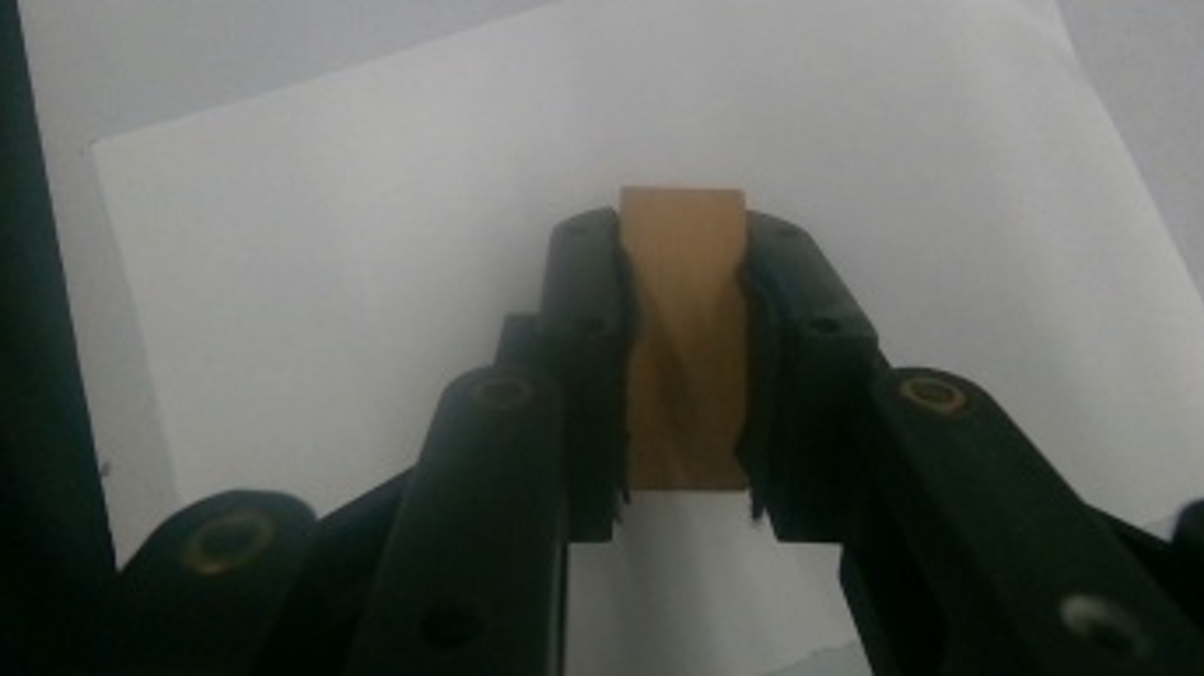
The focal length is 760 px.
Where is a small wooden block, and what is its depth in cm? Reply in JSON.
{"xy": [680, 225], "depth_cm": 9.2}
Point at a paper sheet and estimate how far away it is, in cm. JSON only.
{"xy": [831, 71], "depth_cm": 11.9}
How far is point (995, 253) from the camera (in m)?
0.12
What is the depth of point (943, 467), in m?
0.06
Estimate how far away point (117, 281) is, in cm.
11.0
